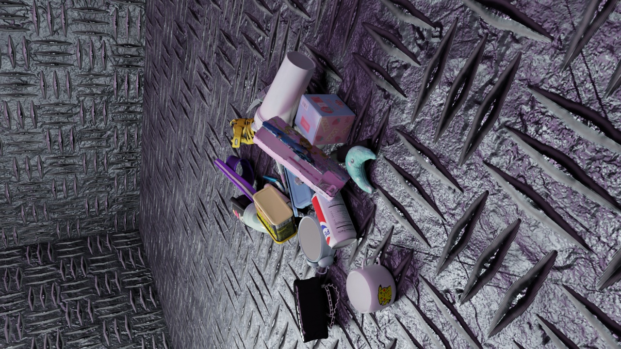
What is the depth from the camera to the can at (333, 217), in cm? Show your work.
Edges: (317, 193), (338, 248)
True size across the view: about 13.8 cm
Apparent size = sqrt((338 - 317)^2 + (248 - 193)^2) = 59 px
Focal length: about 450 px
Distance from the camera = focal length * true size / apparent size = 450 * 13.8 / 59 = 105.3 cm
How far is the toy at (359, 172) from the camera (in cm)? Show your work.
Edges: (363, 146), (361, 189)
True size across the view: about 9.2 cm
Apparent size = sqrt((363 - 361)^2 + (189 - 146)^2) = 43 px
Distance from the camera = focal length * true size / apparent size = 450 * 9.2 / 43 = 96.3 cm
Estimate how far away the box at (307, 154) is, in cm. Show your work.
Edges: (261, 126), (340, 190)
True size across the view: about 22.7 cm
Apparent size = sqrt((340 - 261)^2 + (190 - 126)^2) = 102 px
Distance from the camera = focal length * true size / apparent size = 450 * 22.7 / 102 = 100.1 cm
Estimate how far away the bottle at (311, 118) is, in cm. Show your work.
Edges: (319, 94), (319, 148)
True size across the view: about 13.5 cm
Apparent size = 148 - 94 = 54 px
Distance from the camera = focal length * true size / apparent size = 450 * 13.5 / 54 = 112.5 cm
